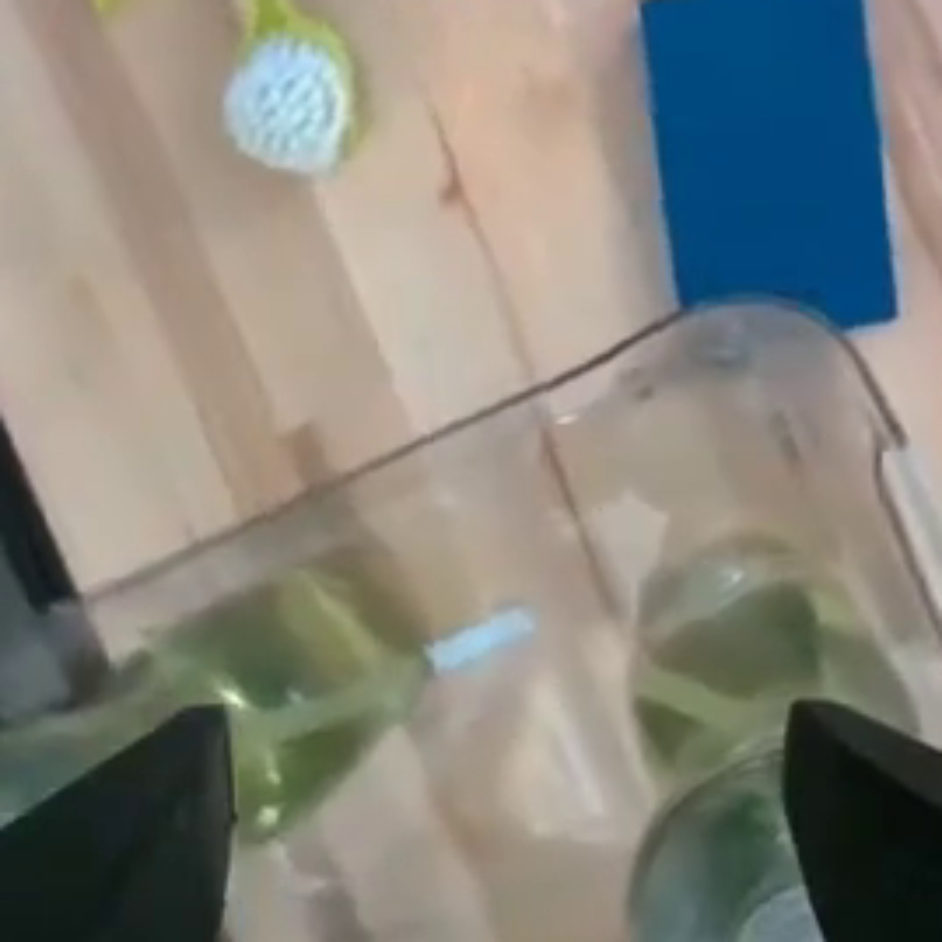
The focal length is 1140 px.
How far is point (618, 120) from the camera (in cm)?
35.4
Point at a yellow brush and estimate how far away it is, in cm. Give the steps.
Pixel: (288, 92)
Endpoints: (239, 61), (351, 61)
Size in the image = 351 - 239 = 112 px
Physical size ≈ 3.3 cm
Distance from the camera = focal length × physical size / size in the image = 1140 × 3.3 / 112 = 33.6 cm
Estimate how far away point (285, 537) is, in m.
0.40
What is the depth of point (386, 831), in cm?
41.3
